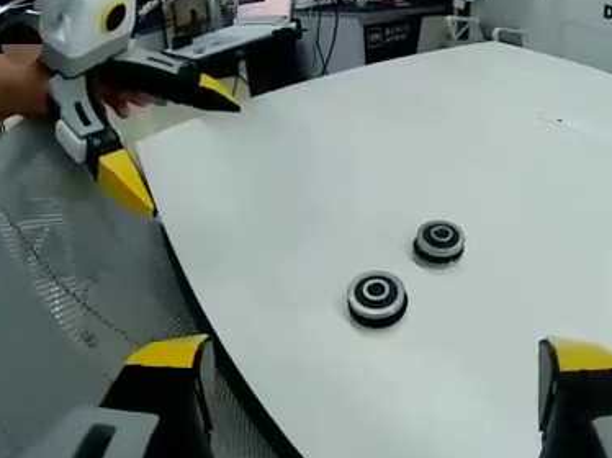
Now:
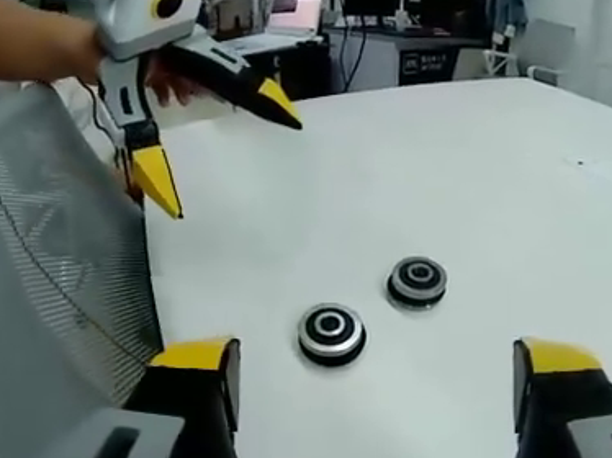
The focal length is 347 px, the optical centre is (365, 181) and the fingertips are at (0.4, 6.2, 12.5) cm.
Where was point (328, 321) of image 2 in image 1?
[374, 287]
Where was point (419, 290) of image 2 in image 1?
[442, 249]
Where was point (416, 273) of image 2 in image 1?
[438, 235]
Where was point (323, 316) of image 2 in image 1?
[369, 283]
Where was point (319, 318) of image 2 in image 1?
[366, 285]
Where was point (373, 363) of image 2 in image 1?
[415, 321]
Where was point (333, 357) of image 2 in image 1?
[381, 319]
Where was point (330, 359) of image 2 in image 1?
[379, 321]
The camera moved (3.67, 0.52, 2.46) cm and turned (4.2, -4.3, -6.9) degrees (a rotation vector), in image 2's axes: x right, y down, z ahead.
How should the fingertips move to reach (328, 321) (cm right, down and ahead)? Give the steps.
In image 1: (374, 287)
Lens distortion: small
With the camera's turn undone = (374, 287) rotated by (-4.2, 4.3, 6.9) degrees = (386, 318)
Disparity in x = 386 - 328 = 58 px
Pixels from centre = 386 - 365 = 21 px
Depth = (focal length * move right - pixels from centre * move ahead) / disparity = (347 * 3.67 - 21 * 2.46) / 58 = (1273.49 - 51.66) / 58 = 1221.83 / 58 = 21.1 cm
Right of the camera ≈ -2.4 cm
Down from the camera ≈ 9.0 cm
From the fingertips = (right, down, depth) - fingertips = (-2.4, 9.0, 21.1) - (0.4, 6.2, 12.5) = (-2.8, 2.8, 8.6) cm
Would closing now pinch that exact spot? no
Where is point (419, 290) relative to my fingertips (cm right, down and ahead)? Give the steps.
In image 1: (442, 249)
Lens distortion: small
With the camera's turn undone = (442, 249) rotated by (-4.2, 4.3, 6.9) degrees = (461, 288)
Disparity in x = 461 - 419 = 42 px
Pixels from centre = 461 - 365 = 96 px
Depth = (focal length * move right - pixels from centre * move ahead) / disparity = (347 * 3.67 - 96 * 2.46) / 42 = (1273.49 - 236.16) / 42 = 1037.33 / 42 = 24.7 cm
Right of the camera ≈ 4.0 cm
Down from the camera ≈ 8.1 cm
From the fingertips = (right, down, depth) - fingertips = (4.0, 8.1, 24.7) - (0.4, 6.2, 12.5) = (3.6, 1.9, 12.2) cm
Would closing now pinch that exact spot? no
